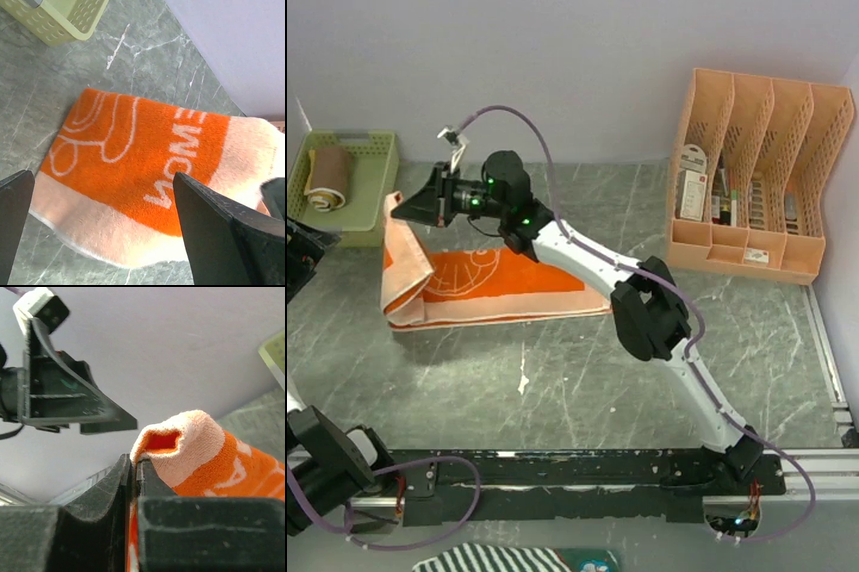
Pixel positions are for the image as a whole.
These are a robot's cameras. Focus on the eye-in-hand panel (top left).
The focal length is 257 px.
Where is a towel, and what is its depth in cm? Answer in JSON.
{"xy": [140, 160], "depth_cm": 25.8}
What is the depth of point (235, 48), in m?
0.59
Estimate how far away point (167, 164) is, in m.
0.24
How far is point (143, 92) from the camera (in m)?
0.49
